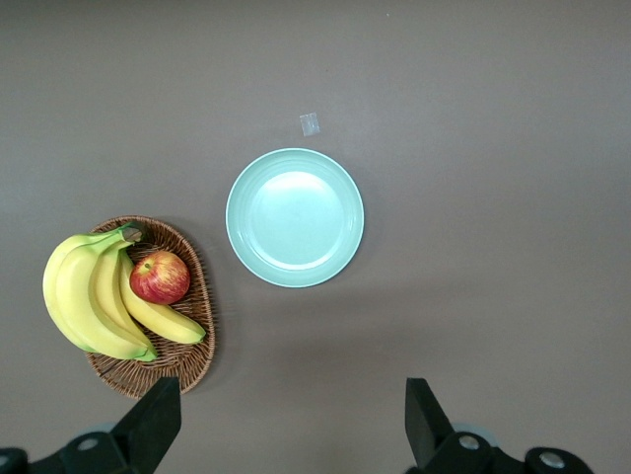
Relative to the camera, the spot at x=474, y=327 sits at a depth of 22.3 inches.
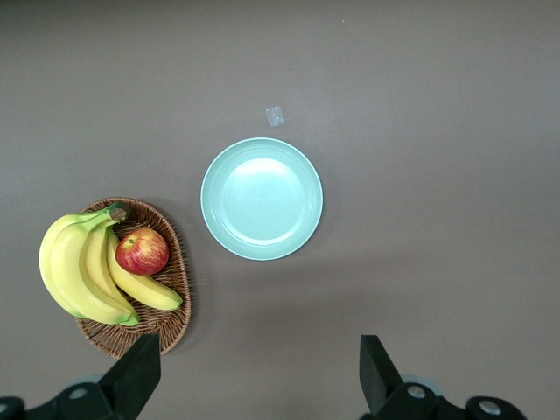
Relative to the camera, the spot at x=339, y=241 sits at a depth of 22.4 inches.
